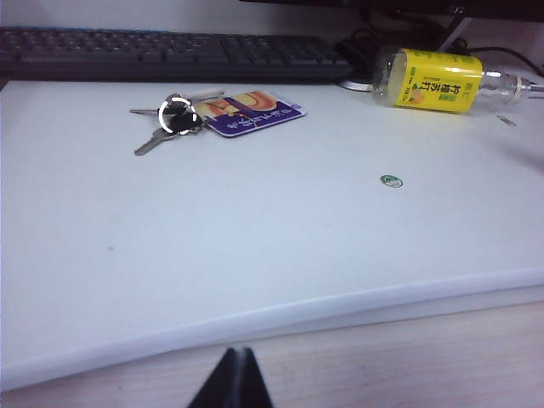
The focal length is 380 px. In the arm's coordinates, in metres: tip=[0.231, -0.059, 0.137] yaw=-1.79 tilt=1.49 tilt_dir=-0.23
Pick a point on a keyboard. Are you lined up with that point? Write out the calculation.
Keyboard: pixel (170, 51)
Going straight down, the gripper lands: below the picture
Offset right in the picture ~ -0.114 m
Offset up in the picture ~ 0.396 m
Picture right, in the arm's axes = (cos(yaw), sin(yaw)) = (cos(-1.79), sin(-1.79)) = (-0.217, -0.976)
Picture up, in the arm's axes = (-sin(yaw), cos(yaw)) = (0.976, -0.217)
Move = offset right * picture right + offset up * picture up = -0.114 * (-0.217, -0.976) + 0.396 * (0.976, -0.217) = (0.411, 0.025) m
New position = tip + move = (0.231, -0.059) + (0.411, 0.025) = (0.642, -0.034) m
Distance to move = sqrt(0.411**2 + 0.025**2) = 0.412 m
Lined up (within 0.02 m)? 0.412 >= 0.02, so no
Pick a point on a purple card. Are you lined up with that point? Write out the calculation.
Purple card: pixel (246, 113)
Going straight down, the gripper lands: below the picture
Offset right in the picture ~ -0.019 m
Offset up in the picture ~ 0.306 m
Picture right, in the arm's axes = (cos(yaw), sin(yaw)) = (cos(-1.79), sin(-1.79)) = (-0.217, -0.976)
Picture up, in the arm's axes = (-sin(yaw), cos(yaw)) = (0.976, -0.217)
Move = offset right * picture right + offset up * picture up = -0.019 * (-0.217, -0.976) + 0.306 * (0.976, -0.217) = (0.303, -0.048) m
New position = tip + move = (0.231, -0.059) + (0.303, -0.048) = (0.534, -0.107) m
Distance to move = sqrt(0.303**2 + (-0.048)**2) = 0.307 m
Lined up (within 0.02 m)? 0.307 >= 0.02, so no
